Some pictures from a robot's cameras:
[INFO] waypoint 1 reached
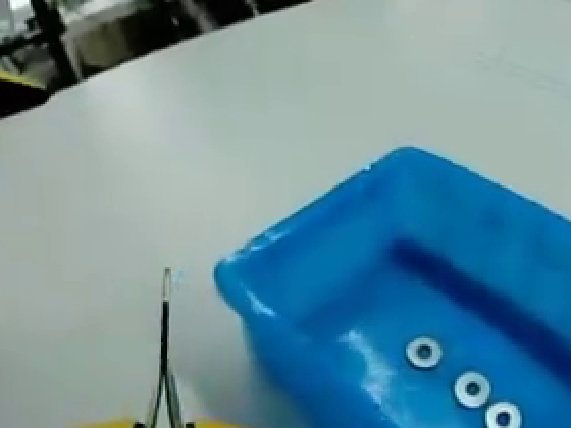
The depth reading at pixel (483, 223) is 0.183 metres.
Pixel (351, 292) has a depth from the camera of 0.207 metres.
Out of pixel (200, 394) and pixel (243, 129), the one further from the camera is pixel (243, 129).
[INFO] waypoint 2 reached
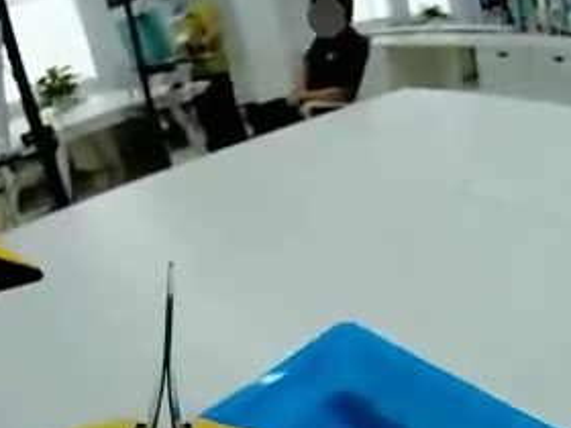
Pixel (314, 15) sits 1.992 metres from the camera.
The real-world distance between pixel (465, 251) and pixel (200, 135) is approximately 2.053 metres.
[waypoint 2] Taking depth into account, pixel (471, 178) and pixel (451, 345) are 0.323 metres apart.
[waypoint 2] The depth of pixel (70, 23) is 3.517 metres.
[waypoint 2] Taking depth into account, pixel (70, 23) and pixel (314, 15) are 2.817 metres apart.
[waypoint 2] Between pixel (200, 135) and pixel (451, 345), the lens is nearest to pixel (451, 345).
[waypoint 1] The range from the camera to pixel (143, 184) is 0.321 metres.
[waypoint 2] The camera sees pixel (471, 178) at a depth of 0.547 metres.
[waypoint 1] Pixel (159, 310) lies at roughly 0.214 metres from the camera.
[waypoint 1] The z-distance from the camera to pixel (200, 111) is 0.423 metres.
